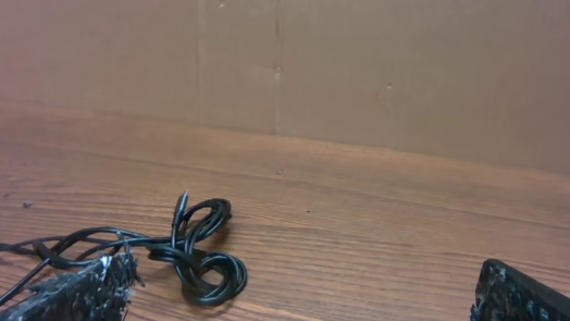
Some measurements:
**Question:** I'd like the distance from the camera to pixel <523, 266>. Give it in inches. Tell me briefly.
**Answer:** 14.3 in, roughly.

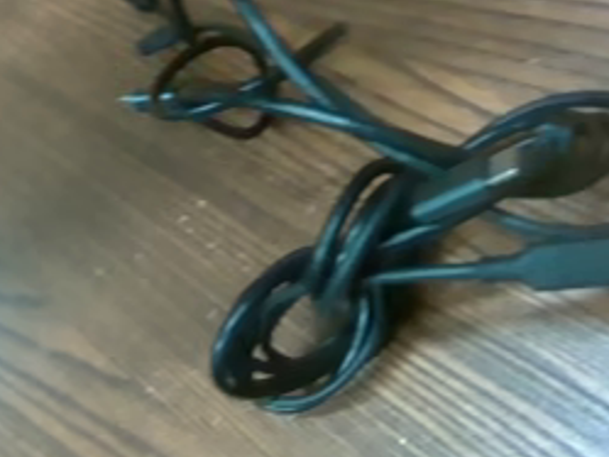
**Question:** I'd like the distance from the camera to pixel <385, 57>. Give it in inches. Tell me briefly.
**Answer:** 12.1 in, roughly.

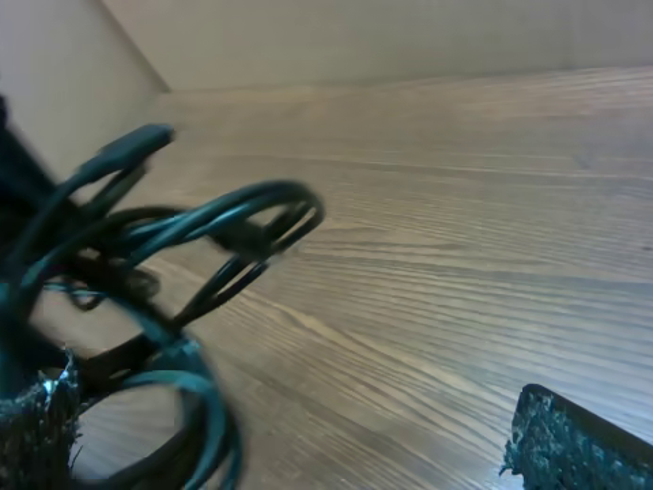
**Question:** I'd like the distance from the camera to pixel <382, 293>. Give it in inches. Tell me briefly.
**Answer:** 17.5 in, roughly.

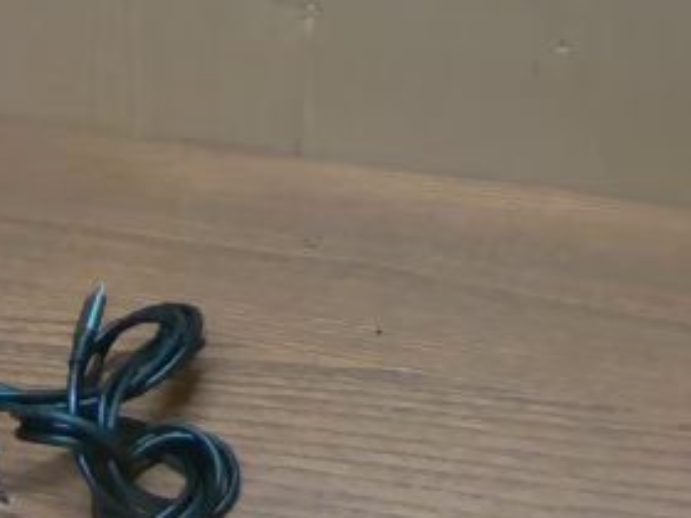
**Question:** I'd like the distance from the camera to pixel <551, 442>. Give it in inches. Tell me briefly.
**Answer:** 14.8 in, roughly.

